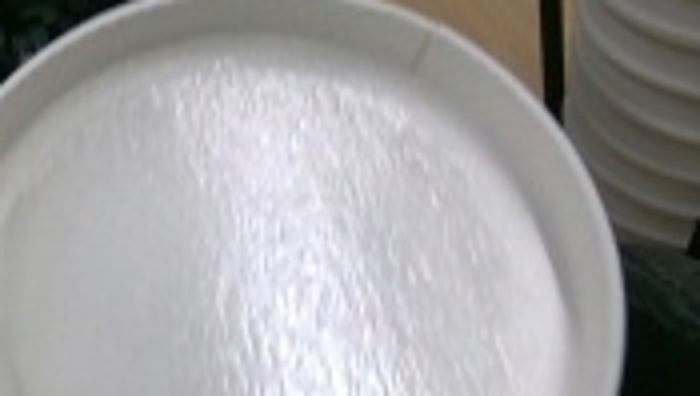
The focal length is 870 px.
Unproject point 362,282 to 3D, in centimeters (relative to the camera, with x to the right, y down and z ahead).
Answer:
(0.1, 0.8, 7.9)

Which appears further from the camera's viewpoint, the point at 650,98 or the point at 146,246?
the point at 650,98

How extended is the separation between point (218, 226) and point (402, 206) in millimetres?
17

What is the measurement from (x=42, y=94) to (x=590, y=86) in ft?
0.667

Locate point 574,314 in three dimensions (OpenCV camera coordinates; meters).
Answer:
(0.019, 0.010, 0.080)

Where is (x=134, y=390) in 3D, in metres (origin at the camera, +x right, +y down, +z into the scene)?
(-0.018, 0.016, 0.070)

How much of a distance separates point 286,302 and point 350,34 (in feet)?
0.091

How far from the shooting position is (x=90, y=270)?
0.075 metres

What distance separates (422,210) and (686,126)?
0.171 m

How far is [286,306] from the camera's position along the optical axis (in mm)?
76

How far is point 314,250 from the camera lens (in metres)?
0.079

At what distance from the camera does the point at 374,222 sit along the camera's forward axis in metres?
0.082

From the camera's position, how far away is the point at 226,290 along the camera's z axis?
76mm

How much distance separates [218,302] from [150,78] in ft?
0.078

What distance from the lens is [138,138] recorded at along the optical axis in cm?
8.1

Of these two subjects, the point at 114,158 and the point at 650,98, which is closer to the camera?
the point at 114,158

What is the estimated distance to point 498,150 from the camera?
8.7 cm

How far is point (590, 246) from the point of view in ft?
0.269

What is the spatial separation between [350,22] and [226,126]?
0.052ft

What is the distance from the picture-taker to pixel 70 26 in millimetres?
144
